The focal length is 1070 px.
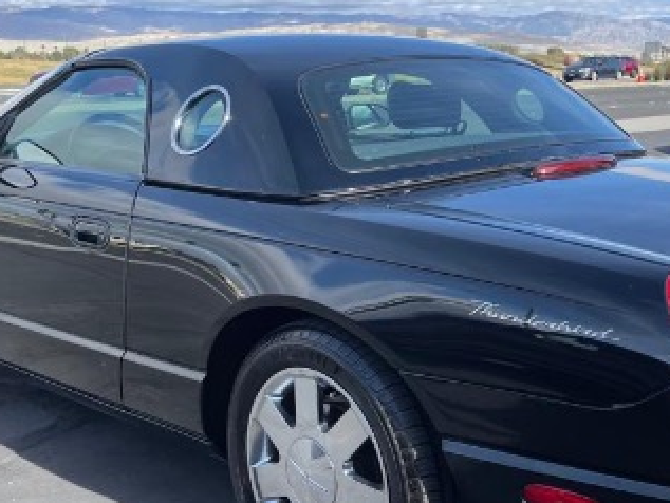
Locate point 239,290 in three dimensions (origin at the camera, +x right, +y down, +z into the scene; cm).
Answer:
(-25, 10, 291)

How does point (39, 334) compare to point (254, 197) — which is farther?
point (39, 334)

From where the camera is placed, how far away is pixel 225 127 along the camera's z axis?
3.22m

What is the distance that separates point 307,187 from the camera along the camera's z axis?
2952 mm

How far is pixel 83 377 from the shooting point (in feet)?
11.9

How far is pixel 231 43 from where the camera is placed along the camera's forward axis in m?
3.59

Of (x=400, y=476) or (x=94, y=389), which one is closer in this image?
(x=400, y=476)

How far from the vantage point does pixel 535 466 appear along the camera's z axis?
2364 mm

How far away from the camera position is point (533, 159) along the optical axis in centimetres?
339

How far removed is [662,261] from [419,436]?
71cm

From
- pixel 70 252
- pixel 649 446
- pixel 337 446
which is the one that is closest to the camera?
pixel 649 446

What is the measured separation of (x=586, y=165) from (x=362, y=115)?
0.74m

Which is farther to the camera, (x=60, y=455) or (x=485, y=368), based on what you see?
(x=60, y=455)

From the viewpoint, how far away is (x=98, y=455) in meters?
4.05

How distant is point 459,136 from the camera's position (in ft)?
11.3

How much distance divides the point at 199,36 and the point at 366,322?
165 centimetres

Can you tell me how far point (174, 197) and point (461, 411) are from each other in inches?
47.6

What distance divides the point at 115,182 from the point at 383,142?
885 mm

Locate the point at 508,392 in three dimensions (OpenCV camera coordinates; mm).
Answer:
(388, 314, 2378)

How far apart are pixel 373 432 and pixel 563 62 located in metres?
73.2

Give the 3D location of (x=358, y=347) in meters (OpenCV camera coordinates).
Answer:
(0.06, 0.24, 2.69)

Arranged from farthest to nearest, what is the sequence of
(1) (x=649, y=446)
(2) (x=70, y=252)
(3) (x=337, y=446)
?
(2) (x=70, y=252)
(3) (x=337, y=446)
(1) (x=649, y=446)

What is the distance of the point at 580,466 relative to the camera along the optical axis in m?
2.31
